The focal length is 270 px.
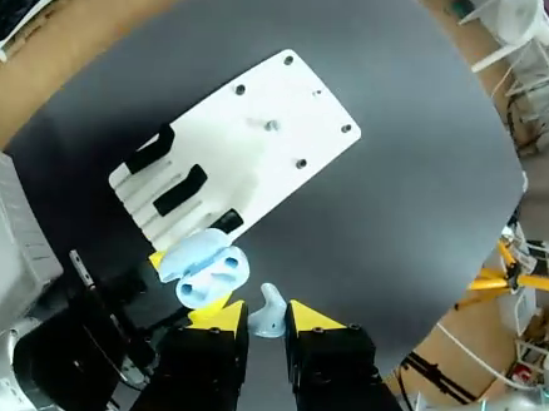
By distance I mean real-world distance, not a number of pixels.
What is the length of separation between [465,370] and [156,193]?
7.528 feet

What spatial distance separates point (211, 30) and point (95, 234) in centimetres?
32.2

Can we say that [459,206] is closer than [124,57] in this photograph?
No

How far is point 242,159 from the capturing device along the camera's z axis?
0.309 metres

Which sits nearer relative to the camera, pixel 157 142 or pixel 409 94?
pixel 157 142

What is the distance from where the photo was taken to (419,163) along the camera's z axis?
0.358 metres

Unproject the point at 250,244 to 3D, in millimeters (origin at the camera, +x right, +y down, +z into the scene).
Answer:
(-29, 47, 313)

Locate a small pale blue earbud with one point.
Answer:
[268,313]

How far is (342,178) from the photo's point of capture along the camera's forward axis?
1.100ft

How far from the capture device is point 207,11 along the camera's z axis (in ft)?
1.034

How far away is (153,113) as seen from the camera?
30.0cm

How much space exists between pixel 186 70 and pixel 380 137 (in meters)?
0.283

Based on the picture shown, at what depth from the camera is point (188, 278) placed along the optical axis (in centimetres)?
15.2

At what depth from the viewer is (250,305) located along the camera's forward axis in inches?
12.30

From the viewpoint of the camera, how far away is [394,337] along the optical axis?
1.127 feet

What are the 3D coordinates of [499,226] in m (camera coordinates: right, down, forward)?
(0.456, 0.040, 0.394)

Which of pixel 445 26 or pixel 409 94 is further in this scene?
pixel 445 26

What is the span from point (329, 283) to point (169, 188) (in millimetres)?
230
